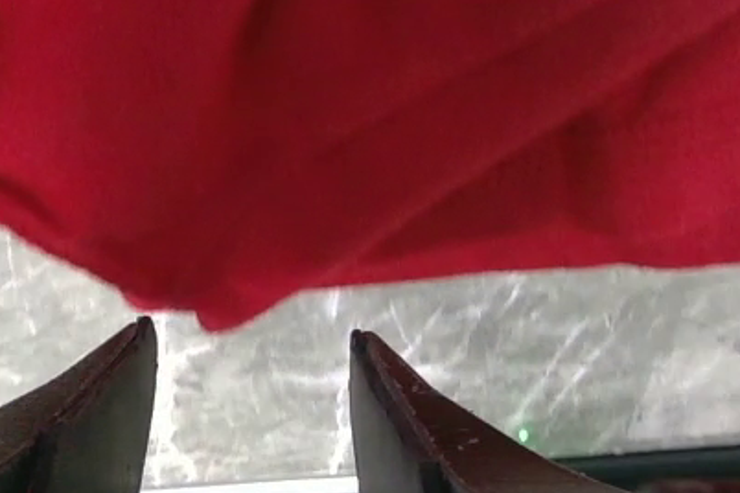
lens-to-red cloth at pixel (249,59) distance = 13.0 centimeters
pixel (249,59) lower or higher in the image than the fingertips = higher
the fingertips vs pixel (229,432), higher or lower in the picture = higher
